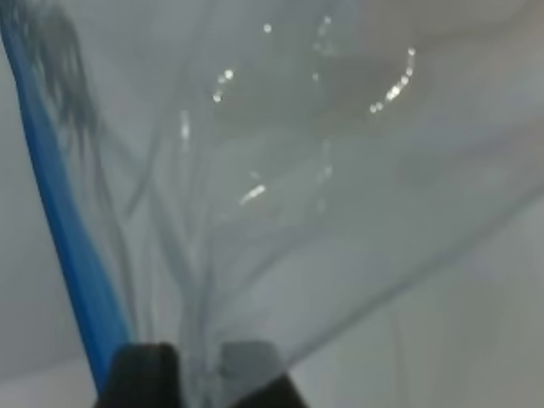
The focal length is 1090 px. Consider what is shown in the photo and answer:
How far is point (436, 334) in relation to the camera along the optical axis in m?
0.390

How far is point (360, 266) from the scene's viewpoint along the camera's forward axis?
1.350 feet

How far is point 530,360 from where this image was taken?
355 mm

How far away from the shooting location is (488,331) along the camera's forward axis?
0.361m

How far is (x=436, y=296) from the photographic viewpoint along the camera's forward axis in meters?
0.383
